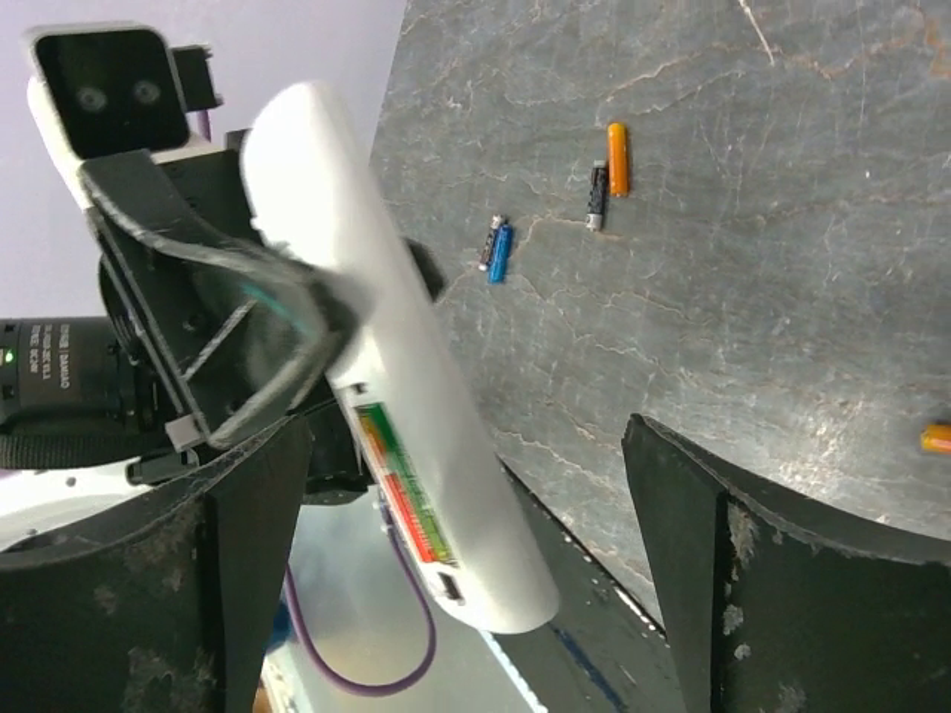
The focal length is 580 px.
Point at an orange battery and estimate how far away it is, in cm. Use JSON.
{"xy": [617, 158], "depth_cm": 34.6}
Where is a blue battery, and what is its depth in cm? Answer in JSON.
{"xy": [498, 247], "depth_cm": 43.2}
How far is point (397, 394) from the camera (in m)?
0.132
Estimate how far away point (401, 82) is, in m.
0.562
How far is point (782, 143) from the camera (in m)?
0.278
